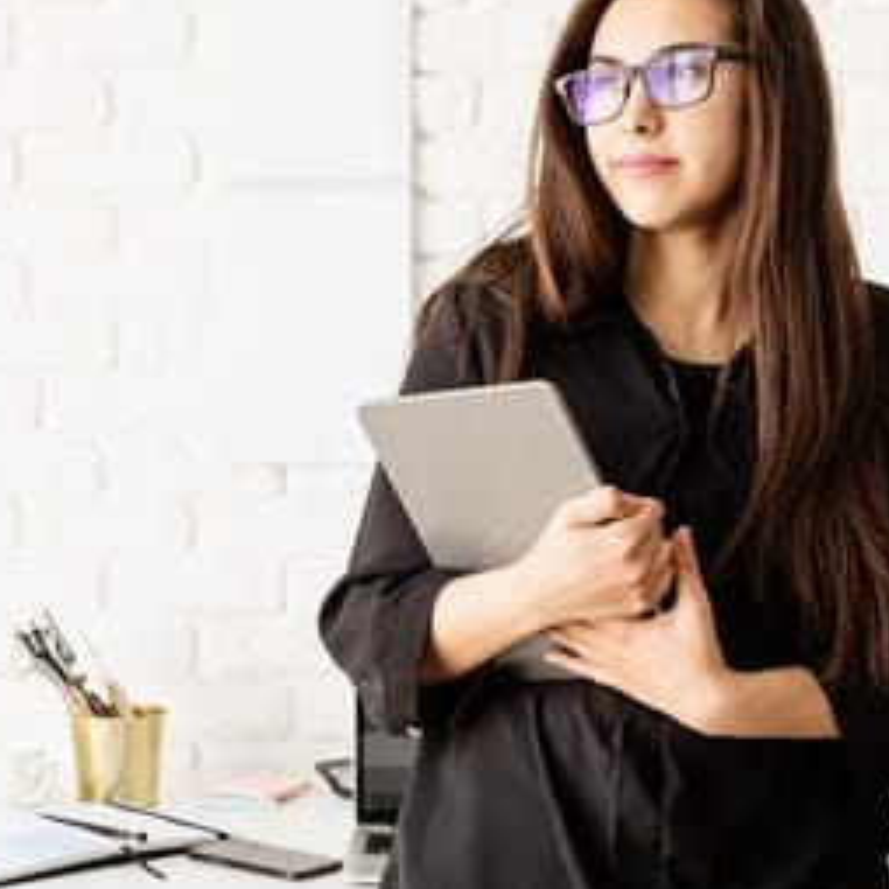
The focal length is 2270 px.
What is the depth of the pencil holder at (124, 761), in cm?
235.9
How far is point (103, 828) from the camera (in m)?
2.137
